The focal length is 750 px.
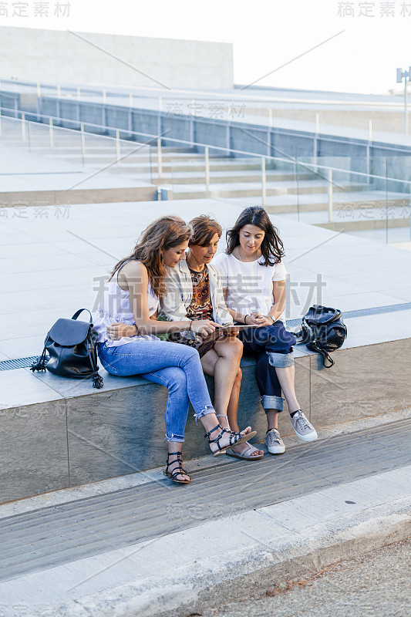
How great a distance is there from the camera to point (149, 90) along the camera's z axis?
26750 mm

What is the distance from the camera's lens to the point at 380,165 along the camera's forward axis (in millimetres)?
10688

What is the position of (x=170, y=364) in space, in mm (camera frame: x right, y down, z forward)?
(-187, 295, 3930)

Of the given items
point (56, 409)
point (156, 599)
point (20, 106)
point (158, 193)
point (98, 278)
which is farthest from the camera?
point (20, 106)

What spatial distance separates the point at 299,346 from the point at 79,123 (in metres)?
17.4

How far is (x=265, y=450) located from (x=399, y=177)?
7.27 metres

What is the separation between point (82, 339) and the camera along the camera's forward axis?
12.8 feet

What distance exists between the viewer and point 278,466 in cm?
410

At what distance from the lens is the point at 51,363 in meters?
3.99

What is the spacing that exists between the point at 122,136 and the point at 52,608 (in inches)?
728

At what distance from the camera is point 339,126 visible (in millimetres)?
17156

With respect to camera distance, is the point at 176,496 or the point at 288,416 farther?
the point at 288,416

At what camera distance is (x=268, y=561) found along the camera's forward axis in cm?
317

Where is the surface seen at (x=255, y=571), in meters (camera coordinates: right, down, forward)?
(0.21, 1.10, 3.12)

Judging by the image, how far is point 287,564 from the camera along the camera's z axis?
3.20 metres

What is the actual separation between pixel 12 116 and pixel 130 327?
17786 millimetres

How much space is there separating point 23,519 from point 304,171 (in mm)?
8811

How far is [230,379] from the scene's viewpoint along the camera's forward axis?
4.12 m

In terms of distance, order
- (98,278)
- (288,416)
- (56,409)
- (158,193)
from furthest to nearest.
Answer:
1. (158,193)
2. (98,278)
3. (288,416)
4. (56,409)

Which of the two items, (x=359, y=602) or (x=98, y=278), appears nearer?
(x=359, y=602)

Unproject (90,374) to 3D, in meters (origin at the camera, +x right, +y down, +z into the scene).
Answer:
(-0.61, 0.35, 3.97)

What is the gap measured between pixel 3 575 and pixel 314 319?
246cm

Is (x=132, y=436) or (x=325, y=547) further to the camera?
(x=132, y=436)
